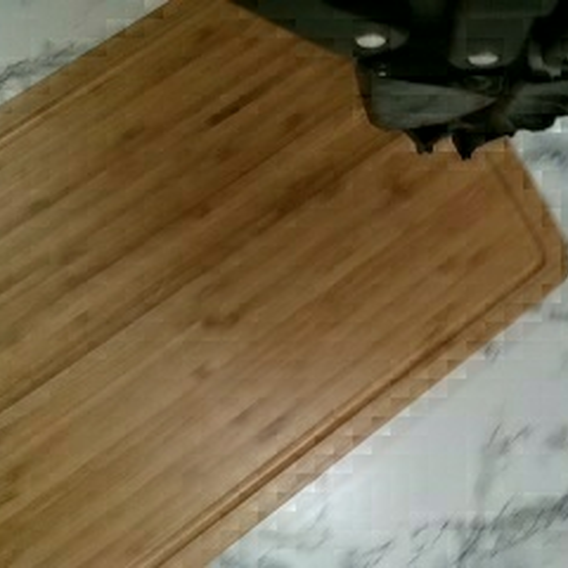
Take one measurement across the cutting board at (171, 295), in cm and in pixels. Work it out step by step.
Actual size ≈ 29.6 cm
Opposite edges: (39, 85), (294, 492)
Size in pixels = √((294 - 39)² + (492 - 85)²) = 480 px
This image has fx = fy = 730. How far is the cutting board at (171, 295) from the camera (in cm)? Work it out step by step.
Depth = focal length × actual size / size in pixels = 730 × 29.6 / 480 = 45.0 cm
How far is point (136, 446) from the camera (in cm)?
41.9
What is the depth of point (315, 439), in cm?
42.6
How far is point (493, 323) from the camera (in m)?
0.447
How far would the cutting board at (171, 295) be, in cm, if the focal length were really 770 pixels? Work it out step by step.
Depth = focal length × actual size / size in pixels = 770 × 29.6 / 480 = 47.5 cm
